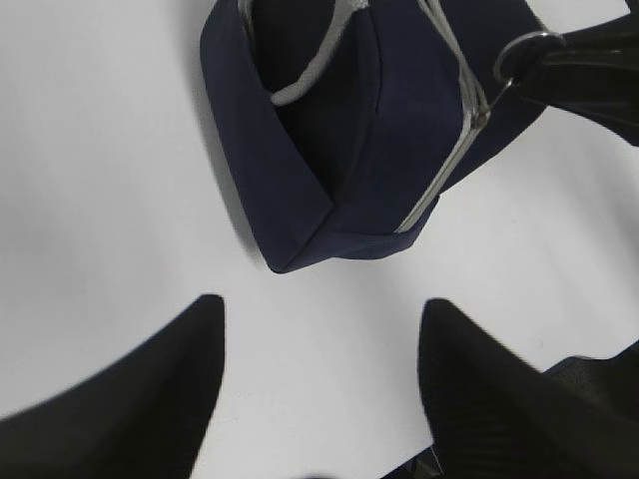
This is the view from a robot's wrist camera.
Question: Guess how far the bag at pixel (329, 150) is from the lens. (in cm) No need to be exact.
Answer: 29

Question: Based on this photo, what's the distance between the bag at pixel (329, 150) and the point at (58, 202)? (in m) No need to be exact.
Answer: 0.23

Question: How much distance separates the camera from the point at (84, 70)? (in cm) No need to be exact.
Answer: 42

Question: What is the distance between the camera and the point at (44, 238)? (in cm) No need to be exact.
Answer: 38

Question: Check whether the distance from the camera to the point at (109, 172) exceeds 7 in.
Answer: yes

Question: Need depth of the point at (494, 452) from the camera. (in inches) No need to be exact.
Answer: 3

